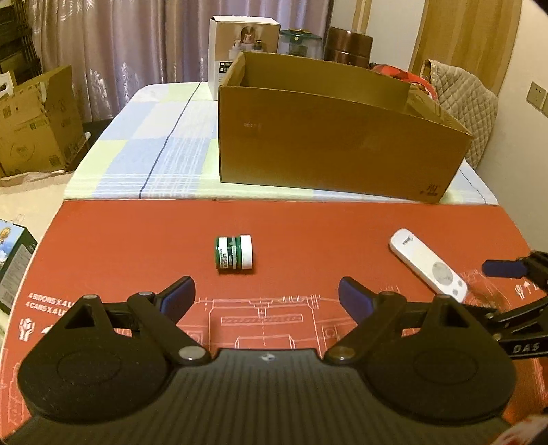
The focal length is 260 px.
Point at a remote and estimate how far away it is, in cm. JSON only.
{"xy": [408, 248], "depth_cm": 25.8}
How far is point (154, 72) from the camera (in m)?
1.206
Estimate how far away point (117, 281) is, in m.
0.211
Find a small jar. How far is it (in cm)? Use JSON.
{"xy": [233, 251], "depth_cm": 22.0}
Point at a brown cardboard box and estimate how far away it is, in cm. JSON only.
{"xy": [299, 121], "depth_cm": 25.6}
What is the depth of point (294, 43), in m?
0.451
